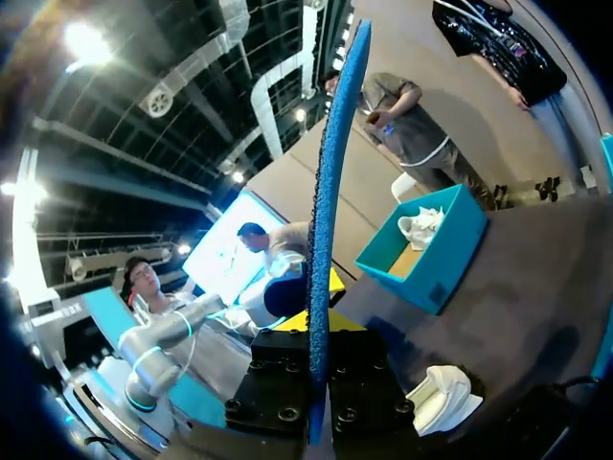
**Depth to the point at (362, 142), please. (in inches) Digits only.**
90.7

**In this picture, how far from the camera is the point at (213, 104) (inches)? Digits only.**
137.7

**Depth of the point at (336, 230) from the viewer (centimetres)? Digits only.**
215.2

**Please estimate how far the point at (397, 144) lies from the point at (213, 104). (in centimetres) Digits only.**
452.2

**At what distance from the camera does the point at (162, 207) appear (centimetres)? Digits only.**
433.3

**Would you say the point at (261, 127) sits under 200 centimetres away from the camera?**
no

